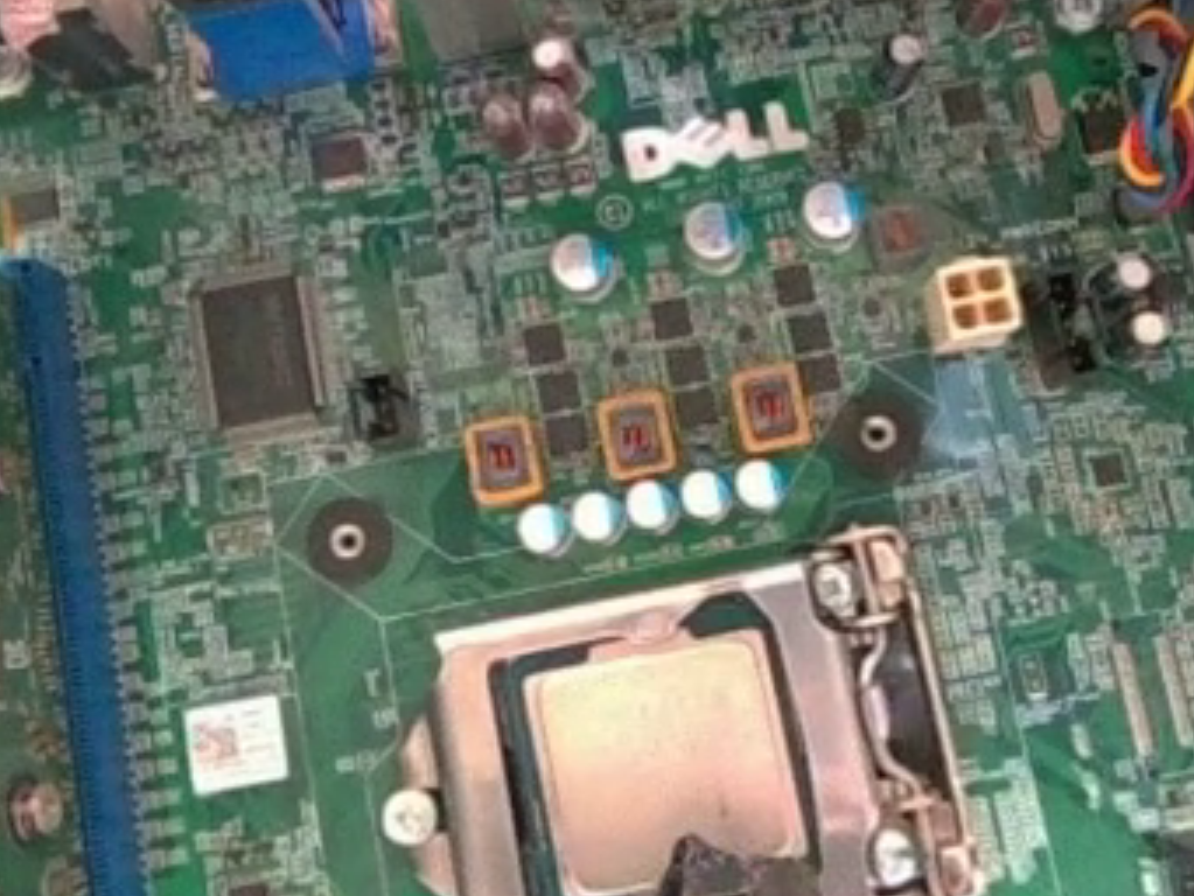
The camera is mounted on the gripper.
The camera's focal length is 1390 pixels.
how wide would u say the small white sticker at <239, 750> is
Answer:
13 millimetres
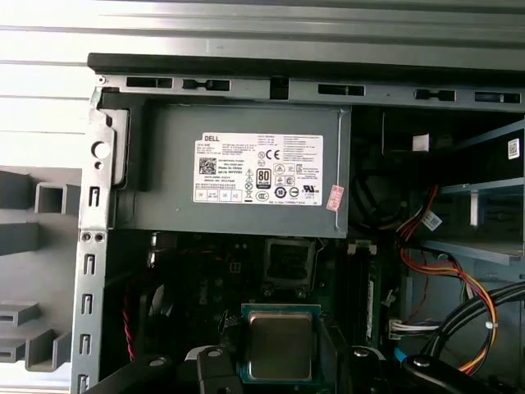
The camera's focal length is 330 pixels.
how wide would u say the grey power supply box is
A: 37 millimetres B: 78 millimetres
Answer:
B
